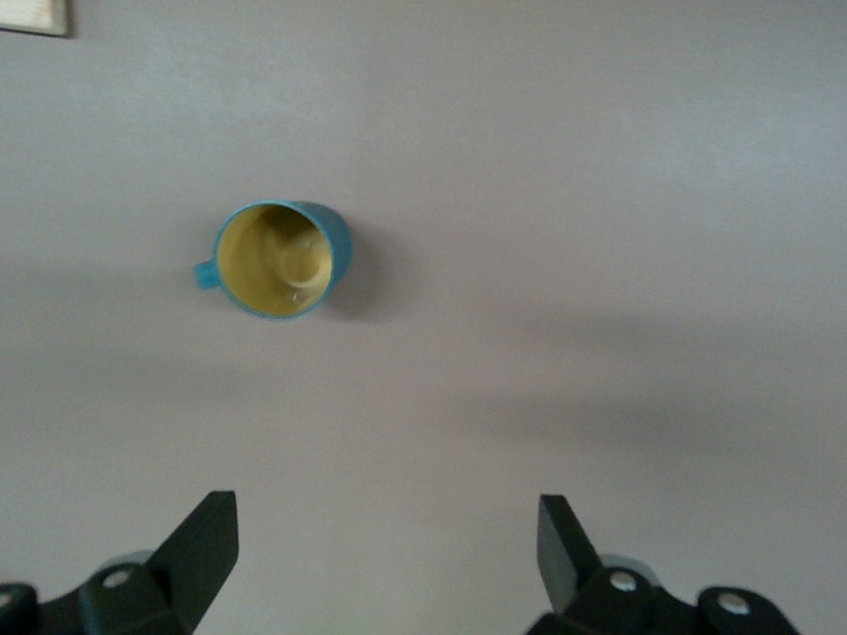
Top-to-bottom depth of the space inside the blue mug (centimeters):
9.2
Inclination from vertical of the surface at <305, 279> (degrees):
85
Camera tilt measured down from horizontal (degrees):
76
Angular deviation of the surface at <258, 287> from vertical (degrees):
1
